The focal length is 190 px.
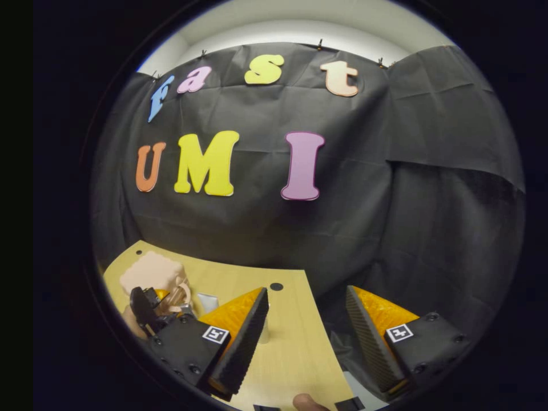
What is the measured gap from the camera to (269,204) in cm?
79.6

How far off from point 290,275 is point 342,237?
0.314 meters

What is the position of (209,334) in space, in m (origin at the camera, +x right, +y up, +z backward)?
(-0.034, -0.066, -0.064)

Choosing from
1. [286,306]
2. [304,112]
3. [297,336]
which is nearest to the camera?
[297,336]

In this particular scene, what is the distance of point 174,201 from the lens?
82.1cm

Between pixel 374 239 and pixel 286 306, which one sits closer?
pixel 286 306

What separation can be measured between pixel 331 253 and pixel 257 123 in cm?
75.2

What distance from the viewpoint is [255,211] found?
79.9cm

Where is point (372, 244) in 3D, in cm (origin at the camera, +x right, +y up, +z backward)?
(48.7, -21.5, -82.1)

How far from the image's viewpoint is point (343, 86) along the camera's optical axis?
72.7 centimetres

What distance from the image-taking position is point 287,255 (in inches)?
32.52

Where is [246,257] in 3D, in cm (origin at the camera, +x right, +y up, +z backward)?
(-13.4, -26.6, -83.4)

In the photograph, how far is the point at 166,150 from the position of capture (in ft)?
2.616

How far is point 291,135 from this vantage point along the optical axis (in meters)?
0.746

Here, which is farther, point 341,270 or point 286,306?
point 341,270

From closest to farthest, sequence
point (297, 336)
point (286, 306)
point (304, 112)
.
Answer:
point (297, 336), point (286, 306), point (304, 112)

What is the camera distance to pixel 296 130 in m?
0.753

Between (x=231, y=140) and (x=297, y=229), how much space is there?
0.537 meters

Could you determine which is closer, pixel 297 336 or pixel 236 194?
pixel 297 336

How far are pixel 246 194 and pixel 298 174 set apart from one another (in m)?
0.237

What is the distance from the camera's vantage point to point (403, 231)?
0.682m

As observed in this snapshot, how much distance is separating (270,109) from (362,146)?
0.465 m

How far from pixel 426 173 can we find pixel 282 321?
0.857 meters
